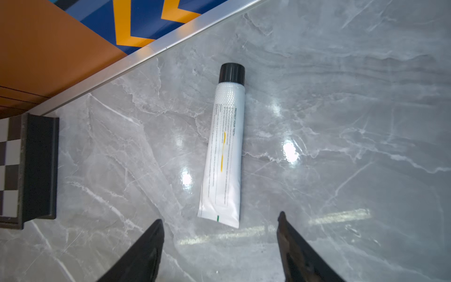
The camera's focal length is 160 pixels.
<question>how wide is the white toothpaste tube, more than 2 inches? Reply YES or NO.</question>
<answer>NO</answer>
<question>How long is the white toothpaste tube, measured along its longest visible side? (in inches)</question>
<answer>roughly 6.5 inches</answer>
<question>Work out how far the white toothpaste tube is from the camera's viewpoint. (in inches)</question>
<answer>roughly 6.9 inches</answer>
